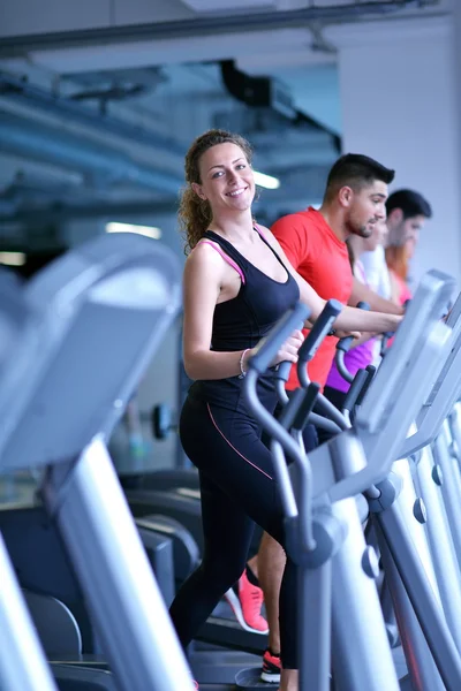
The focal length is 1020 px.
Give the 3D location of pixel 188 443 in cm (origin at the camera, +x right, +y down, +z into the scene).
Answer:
(-10, 23, 235)

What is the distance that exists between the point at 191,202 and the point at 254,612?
1.43 metres

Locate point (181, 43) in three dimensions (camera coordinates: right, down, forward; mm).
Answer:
(-290, -1789, 6020)

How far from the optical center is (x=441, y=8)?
5500mm

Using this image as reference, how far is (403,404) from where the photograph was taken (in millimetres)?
1539

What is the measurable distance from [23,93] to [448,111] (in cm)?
297

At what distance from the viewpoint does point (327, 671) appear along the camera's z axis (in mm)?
1548

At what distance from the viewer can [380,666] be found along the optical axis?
64.6 inches

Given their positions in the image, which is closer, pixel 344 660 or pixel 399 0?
pixel 344 660

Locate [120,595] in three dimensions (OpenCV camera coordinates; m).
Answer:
(-0.13, 0.29, 1.18)

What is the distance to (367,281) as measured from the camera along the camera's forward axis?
12.8ft

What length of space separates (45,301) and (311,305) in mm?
1818

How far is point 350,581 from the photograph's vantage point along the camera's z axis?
1635 mm

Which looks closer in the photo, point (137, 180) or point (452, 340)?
point (452, 340)

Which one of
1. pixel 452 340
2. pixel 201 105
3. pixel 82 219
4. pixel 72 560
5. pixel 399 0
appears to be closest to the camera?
pixel 72 560

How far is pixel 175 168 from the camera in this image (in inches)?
526

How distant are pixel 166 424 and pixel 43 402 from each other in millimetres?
4254

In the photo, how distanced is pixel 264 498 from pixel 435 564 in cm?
42

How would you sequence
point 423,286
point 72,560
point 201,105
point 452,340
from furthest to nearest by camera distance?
point 201,105 > point 452,340 > point 423,286 > point 72,560

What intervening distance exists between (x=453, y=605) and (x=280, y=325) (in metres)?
1.09

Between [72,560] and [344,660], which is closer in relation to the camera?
[72,560]

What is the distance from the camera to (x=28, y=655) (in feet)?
3.41

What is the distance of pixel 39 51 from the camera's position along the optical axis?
6.21 m
